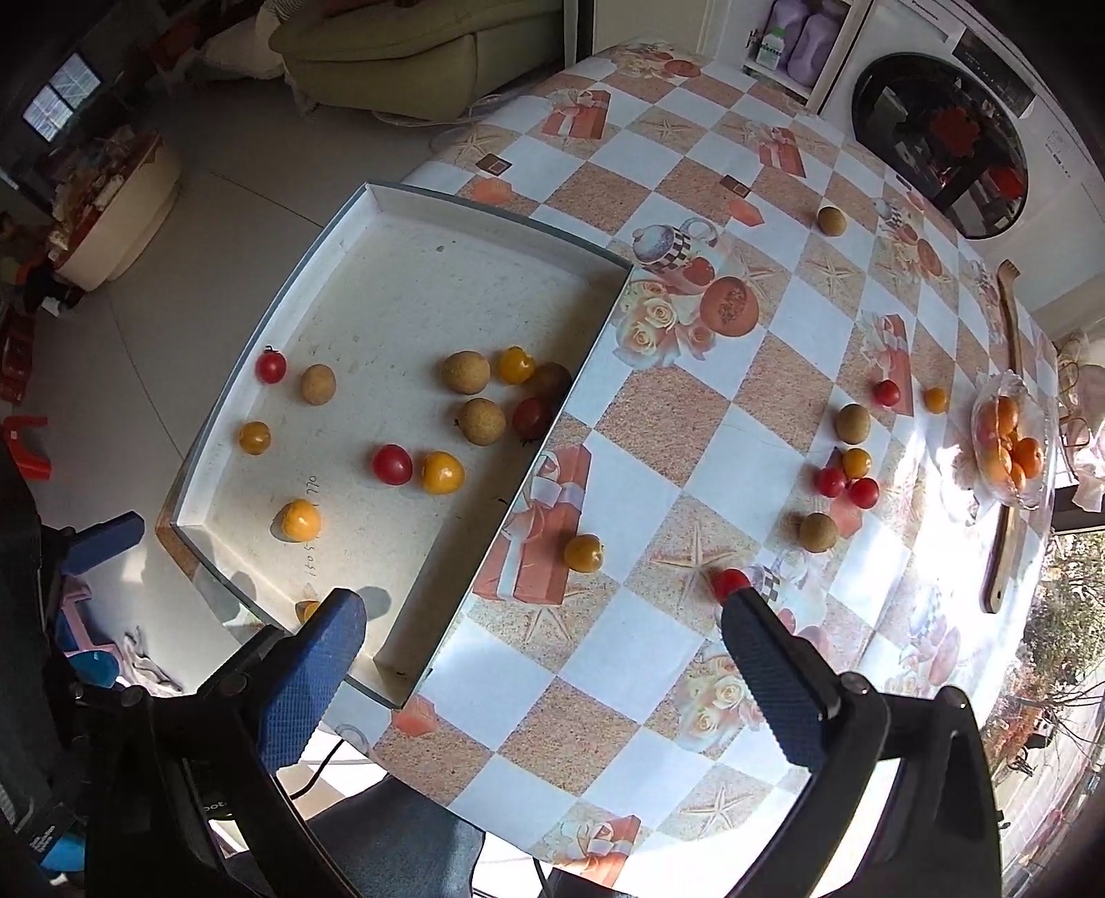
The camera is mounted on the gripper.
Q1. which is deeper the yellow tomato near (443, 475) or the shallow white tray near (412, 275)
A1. The shallow white tray is farther.

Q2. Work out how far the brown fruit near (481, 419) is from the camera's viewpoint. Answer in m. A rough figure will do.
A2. Estimated at 0.23 m.

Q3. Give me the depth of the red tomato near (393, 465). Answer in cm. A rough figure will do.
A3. Close to 23 cm.

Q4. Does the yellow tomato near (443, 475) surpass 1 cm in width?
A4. Yes.

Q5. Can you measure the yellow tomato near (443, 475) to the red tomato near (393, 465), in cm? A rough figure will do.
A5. I'd say 3 cm.

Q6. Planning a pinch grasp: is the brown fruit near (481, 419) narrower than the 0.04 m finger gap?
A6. Yes.

